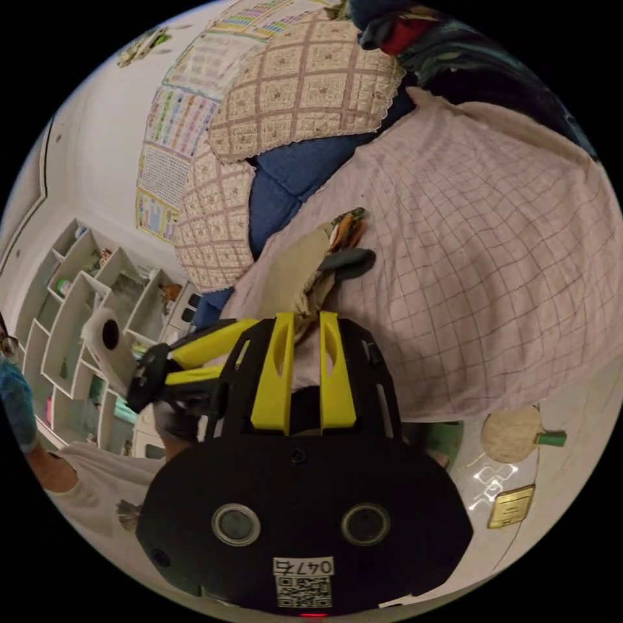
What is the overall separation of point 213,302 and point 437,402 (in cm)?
145.9

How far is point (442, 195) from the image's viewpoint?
6.17 inches

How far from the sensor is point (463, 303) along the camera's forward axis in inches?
4.86

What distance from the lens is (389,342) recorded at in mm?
172

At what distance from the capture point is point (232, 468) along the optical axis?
3.9 cm

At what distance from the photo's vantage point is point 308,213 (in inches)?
20.64

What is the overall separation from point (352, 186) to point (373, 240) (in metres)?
0.232

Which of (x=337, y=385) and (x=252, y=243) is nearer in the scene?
(x=337, y=385)

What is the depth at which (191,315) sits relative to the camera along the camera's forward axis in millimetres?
1586

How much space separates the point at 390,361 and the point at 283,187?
2.540 ft

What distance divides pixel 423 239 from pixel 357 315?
11.6 centimetres

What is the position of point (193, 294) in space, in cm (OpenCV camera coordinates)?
(-124.3, -21.3, 165.8)

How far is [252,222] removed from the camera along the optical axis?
72.7 cm

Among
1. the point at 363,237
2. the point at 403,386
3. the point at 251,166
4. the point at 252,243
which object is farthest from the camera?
the point at 252,243

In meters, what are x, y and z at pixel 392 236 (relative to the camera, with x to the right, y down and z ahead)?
(0.102, -0.099, 0.203)

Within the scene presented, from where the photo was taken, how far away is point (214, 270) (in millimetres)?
1014

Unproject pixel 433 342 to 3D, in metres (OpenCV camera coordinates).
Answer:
(0.107, 0.024, 0.139)

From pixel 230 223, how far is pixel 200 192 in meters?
0.259

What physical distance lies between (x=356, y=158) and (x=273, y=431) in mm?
606

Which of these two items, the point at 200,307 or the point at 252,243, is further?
the point at 200,307

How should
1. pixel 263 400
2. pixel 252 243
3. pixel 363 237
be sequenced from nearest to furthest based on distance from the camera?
pixel 263 400 → pixel 363 237 → pixel 252 243

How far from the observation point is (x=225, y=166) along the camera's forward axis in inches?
23.35

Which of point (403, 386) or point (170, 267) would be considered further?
point (170, 267)
